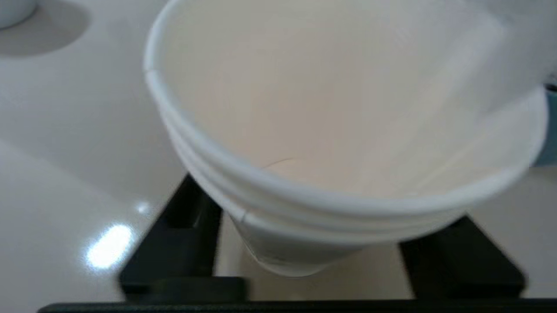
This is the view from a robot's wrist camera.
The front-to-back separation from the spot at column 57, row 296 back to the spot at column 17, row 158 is 4.1 cm.
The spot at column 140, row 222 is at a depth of 15.3 cm.
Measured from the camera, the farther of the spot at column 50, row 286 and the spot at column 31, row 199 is the spot at column 31, row 199.
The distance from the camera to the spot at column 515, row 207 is 17.0 cm.
